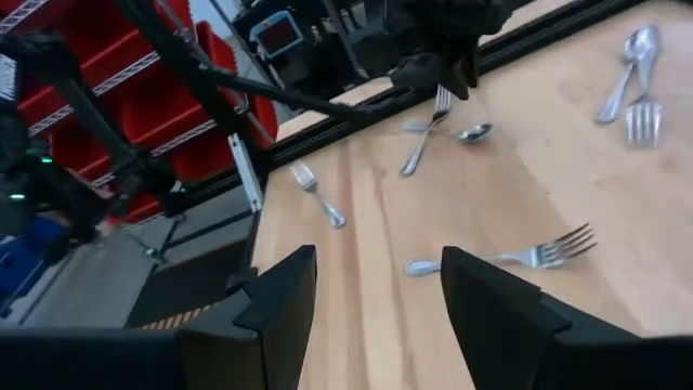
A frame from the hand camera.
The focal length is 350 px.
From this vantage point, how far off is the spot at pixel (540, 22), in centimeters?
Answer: 60.7
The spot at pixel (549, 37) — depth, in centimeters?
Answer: 57.9
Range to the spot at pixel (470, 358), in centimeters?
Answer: 8.7
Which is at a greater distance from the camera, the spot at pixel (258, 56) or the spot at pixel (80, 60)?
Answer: spot at pixel (258, 56)
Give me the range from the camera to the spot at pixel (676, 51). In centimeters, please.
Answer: 44.7
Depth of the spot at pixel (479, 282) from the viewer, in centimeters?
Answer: 8.1
